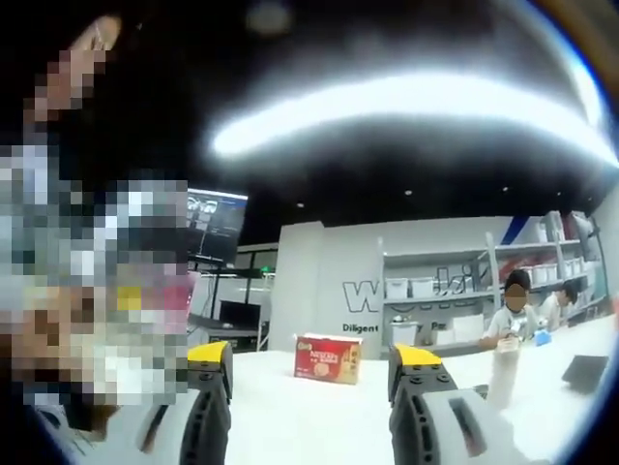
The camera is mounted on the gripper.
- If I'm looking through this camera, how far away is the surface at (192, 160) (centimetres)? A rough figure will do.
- 218 centimetres
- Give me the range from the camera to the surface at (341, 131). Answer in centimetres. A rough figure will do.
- 184 centimetres
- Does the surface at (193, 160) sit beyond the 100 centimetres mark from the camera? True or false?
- true
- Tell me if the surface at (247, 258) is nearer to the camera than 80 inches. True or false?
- false
